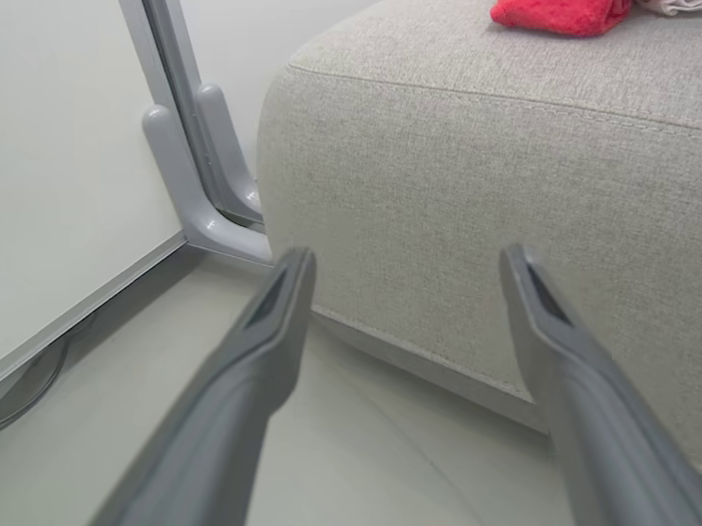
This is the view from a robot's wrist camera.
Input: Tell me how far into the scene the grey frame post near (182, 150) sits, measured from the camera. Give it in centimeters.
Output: roughly 63.2 cm
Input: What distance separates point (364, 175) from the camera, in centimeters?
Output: roughly 33.7 cm
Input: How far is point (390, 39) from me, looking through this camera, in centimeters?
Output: roughly 33.9 cm
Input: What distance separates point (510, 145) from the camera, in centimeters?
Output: roughly 26.8 cm
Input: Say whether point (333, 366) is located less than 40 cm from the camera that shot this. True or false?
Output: false
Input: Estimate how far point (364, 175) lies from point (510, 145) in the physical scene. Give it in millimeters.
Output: roughly 107 mm
